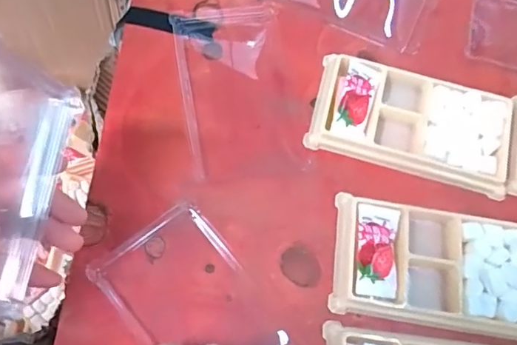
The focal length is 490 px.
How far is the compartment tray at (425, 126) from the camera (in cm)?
34.1
